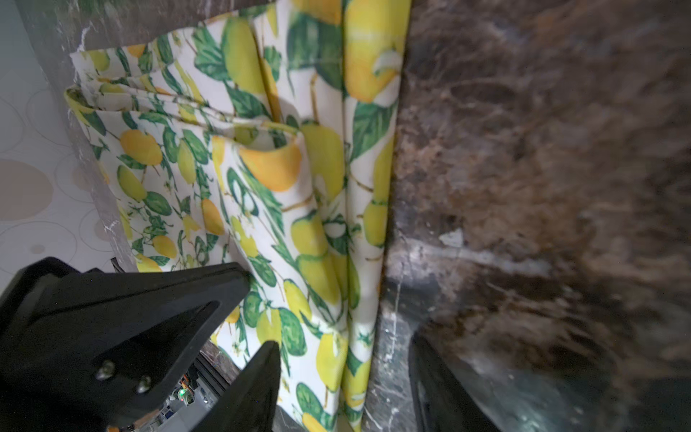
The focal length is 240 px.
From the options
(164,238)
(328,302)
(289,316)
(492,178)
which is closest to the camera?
(492,178)

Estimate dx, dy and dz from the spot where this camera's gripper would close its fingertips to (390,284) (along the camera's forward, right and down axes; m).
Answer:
(0.000, 0.018, -0.025)

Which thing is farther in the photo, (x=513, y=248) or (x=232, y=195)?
(x=232, y=195)

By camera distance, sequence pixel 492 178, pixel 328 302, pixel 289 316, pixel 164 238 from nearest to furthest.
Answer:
pixel 492 178, pixel 328 302, pixel 289 316, pixel 164 238

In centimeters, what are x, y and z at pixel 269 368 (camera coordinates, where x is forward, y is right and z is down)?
(8.3, -2.6, 4.9)

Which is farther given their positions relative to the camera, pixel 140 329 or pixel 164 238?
pixel 164 238

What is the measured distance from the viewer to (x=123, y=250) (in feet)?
1.46

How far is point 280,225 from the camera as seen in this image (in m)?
0.08

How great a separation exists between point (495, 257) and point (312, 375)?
0.09 metres

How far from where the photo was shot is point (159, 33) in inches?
5.72

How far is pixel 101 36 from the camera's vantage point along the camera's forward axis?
20.3cm

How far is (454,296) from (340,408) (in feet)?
0.29

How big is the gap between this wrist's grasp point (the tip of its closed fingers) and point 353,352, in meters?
0.01

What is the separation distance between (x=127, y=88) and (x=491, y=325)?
0.21 metres

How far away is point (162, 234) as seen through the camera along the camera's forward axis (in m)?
0.18

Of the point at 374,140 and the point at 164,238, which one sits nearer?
the point at 374,140

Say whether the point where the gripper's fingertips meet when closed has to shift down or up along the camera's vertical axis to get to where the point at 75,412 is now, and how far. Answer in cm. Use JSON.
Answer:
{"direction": "down", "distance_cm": 2.8}

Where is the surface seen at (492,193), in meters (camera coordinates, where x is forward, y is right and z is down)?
(0.066, 0.040, -0.005)

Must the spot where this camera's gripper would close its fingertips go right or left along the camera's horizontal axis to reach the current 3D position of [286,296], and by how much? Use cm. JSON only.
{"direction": "left", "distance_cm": 2.8}

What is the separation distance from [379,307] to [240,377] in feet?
0.18

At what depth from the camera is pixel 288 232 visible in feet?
0.26

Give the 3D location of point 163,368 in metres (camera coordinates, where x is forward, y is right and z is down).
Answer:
(0.125, -0.094, 0.074)

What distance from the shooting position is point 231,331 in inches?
6.55

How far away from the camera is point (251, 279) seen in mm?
135

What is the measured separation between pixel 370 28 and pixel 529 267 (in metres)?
0.07

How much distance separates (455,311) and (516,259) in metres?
0.03

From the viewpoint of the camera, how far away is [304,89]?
6.7 centimetres
